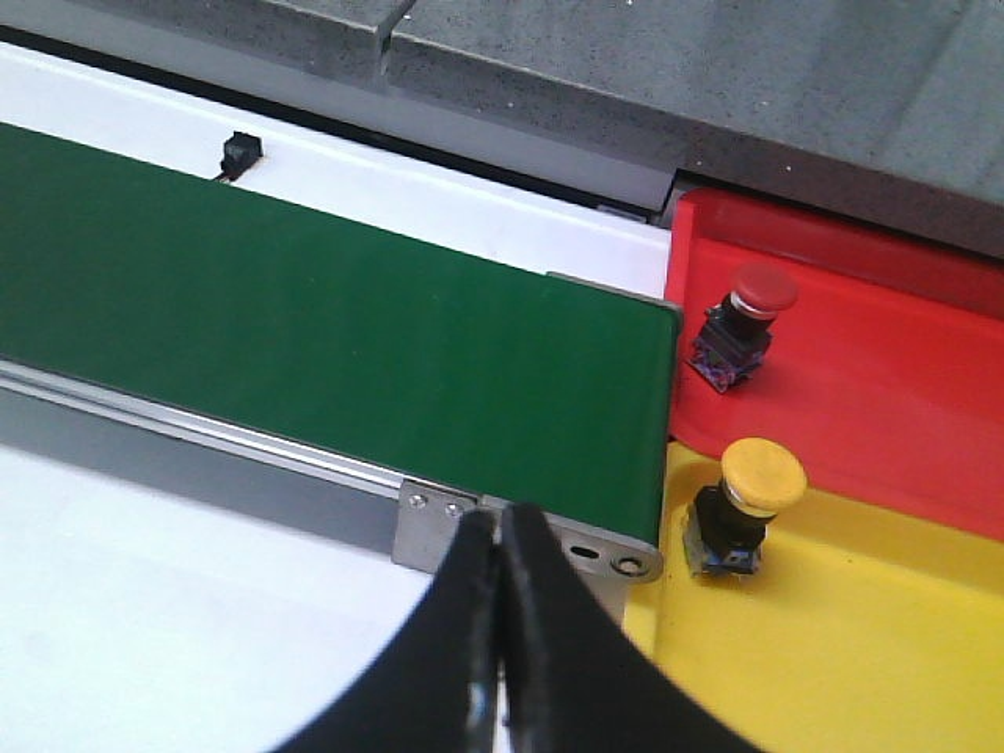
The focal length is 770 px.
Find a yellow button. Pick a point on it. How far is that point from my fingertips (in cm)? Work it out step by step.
Where the fingertips would meet: pixel (517, 570), depth ≈ 11.7 cm
Yellow button: pixel (764, 477), depth ≈ 34.2 cm
Ahead = object depth - fingertip depth = 34.2 - 11.7 = 22.5 cm
Right of the fingertips ≈ 11.5 cm
Down from the fingertips ≈ 2.1 cm
Total distance = √(ahead² + right² + down²) = √(22.5² + 11.5² + 2.1²) = 25.4 cm
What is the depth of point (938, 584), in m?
0.406
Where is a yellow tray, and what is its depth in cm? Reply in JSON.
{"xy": [858, 643], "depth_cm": 37.7}
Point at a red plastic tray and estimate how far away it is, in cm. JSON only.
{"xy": [880, 380], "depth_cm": 50.6}
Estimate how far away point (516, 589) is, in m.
0.089
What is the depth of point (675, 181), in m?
0.575
